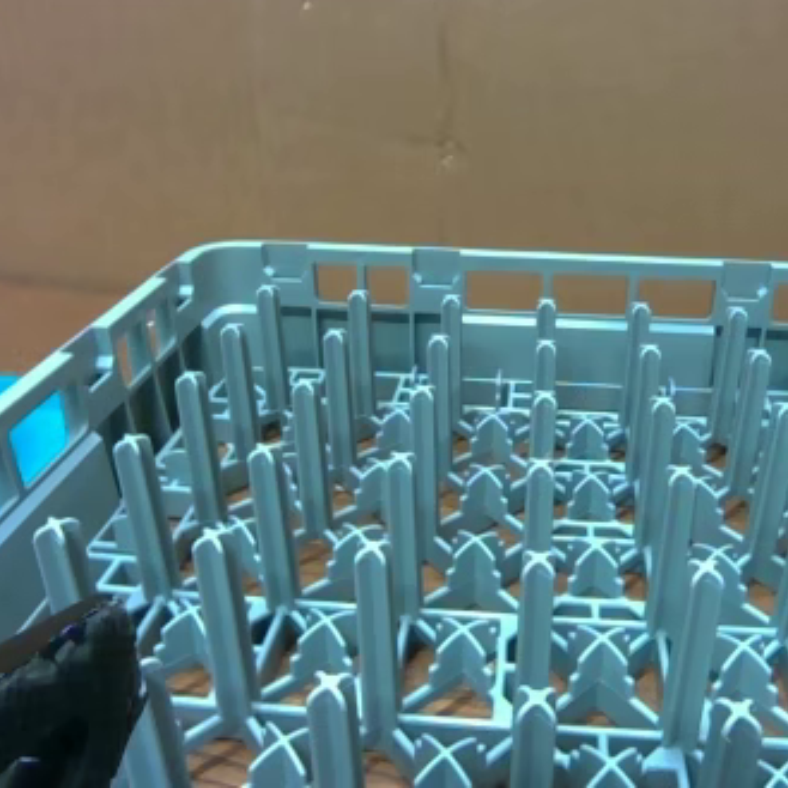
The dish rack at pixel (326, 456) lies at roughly 0.404 m from the camera.
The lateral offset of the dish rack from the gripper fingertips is 0.093 m to the left.
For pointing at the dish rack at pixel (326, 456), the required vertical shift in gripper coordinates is down.
